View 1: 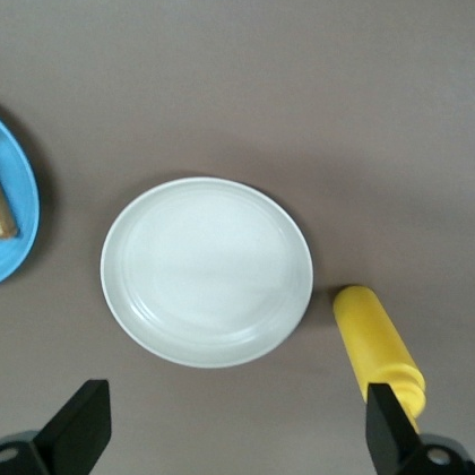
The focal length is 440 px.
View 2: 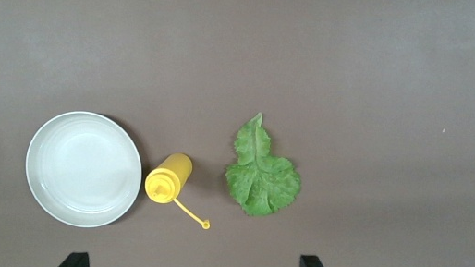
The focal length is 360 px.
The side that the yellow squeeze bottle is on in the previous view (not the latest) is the right.
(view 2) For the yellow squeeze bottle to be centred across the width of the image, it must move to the right.
